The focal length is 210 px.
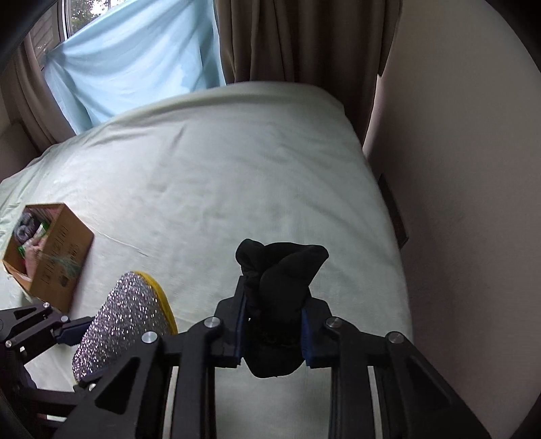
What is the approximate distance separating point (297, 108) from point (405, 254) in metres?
0.47

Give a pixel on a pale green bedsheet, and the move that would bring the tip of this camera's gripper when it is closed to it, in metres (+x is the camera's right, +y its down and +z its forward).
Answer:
(237, 176), offset (-0.056, -0.129, 0.208)

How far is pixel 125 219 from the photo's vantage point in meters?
0.31

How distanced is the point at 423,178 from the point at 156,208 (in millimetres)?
559

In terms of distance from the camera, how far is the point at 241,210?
29.6 centimetres

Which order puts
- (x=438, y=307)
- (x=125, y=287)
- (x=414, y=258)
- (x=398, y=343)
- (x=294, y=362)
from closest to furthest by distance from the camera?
(x=398, y=343)
(x=294, y=362)
(x=125, y=287)
(x=438, y=307)
(x=414, y=258)

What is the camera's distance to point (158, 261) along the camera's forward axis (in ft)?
0.85

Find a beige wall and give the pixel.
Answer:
(473, 169)

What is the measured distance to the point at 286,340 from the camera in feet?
0.31

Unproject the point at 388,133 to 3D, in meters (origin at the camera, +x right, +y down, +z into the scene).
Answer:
(0.366, -0.301, 0.515)

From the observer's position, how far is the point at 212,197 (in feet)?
1.03

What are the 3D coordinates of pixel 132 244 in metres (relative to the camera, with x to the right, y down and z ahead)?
(-0.216, 0.022, 0.276)

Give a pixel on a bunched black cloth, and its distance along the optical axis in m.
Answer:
(277, 287), 0.101 m

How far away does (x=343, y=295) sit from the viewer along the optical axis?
217mm

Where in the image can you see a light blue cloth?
(135,64)

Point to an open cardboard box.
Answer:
[51, 250]

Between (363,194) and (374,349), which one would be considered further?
(363,194)

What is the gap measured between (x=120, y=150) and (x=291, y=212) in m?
0.53

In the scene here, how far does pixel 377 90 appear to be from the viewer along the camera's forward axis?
0.51 m

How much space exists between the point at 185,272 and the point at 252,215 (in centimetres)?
12.0

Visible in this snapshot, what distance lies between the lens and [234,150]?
380mm

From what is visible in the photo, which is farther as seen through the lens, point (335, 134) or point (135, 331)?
point (335, 134)
